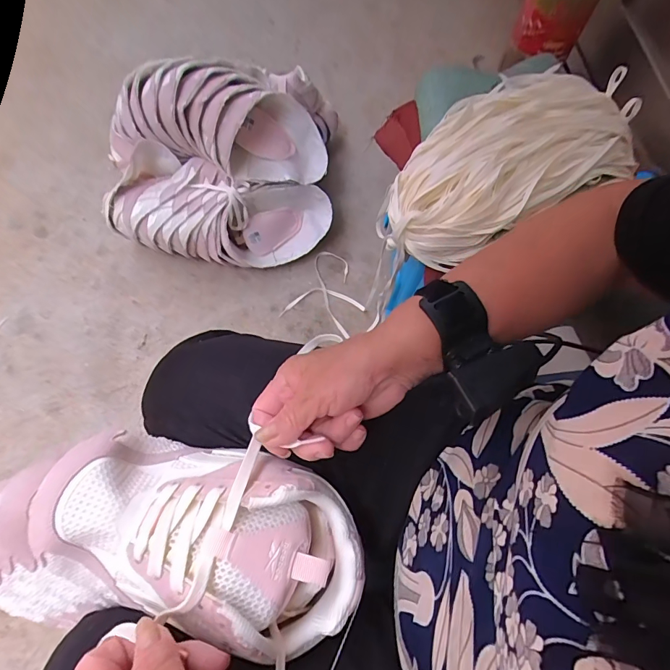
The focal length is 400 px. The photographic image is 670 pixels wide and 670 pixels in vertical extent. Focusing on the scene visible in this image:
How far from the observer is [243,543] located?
258 mm

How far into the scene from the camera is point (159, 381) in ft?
1.122

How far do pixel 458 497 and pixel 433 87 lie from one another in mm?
595

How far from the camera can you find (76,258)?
84.5 cm

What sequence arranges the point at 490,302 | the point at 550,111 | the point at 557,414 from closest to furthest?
the point at 557,414
the point at 490,302
the point at 550,111

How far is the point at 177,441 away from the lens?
33.0cm

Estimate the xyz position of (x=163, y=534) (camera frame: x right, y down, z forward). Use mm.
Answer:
(-109, 127, 257)

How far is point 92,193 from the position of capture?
2.935ft

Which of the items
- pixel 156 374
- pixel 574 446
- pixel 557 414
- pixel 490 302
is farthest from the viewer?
pixel 156 374

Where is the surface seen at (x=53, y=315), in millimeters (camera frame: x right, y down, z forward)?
(-563, -40, 805)

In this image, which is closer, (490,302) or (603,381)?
(603,381)

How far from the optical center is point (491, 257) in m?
0.281

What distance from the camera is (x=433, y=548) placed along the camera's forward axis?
0.272 meters

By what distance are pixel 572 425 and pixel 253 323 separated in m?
0.669

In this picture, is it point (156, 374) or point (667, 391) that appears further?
point (156, 374)

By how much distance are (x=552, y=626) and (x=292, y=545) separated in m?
0.150

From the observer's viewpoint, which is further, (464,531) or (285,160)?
(285,160)

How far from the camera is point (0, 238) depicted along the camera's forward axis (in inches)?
33.85

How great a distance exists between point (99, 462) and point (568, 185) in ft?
1.914

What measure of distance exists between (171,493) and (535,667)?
0.224 metres

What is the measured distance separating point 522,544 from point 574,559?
2.7 cm

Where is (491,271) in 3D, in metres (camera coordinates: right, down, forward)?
(0.110, -0.044, 0.283)

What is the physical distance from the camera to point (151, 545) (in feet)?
0.831
